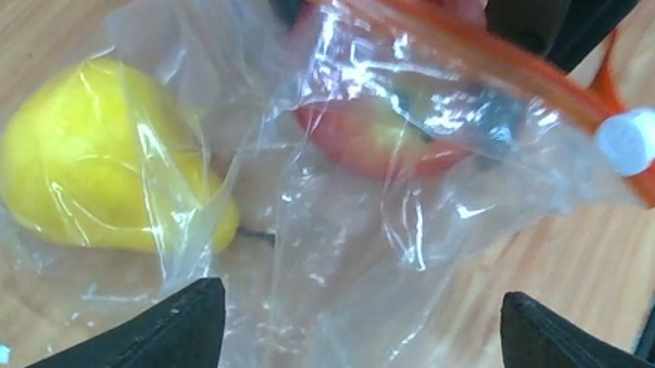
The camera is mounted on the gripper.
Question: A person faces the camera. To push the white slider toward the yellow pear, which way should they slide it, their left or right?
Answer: right

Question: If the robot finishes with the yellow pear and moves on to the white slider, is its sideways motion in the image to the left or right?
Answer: right

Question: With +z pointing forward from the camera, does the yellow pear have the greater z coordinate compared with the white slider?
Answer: yes

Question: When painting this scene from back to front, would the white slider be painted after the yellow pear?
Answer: yes

